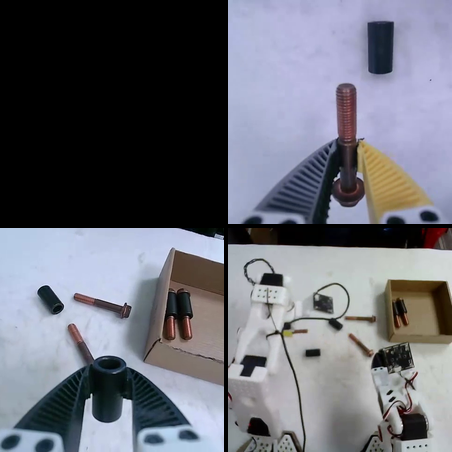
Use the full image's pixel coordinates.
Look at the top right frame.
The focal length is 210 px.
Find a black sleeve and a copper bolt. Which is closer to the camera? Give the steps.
Black sleeve: pixel (379, 47), depth ≈ 14.5 cm
Copper bolt: pixel (346, 116), depth ≈ 10.5 cm
Compare the depths: 10.5 < 14.5
Closer to the camera: copper bolt
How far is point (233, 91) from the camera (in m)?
0.165
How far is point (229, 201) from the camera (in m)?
0.207
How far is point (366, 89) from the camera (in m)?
0.173
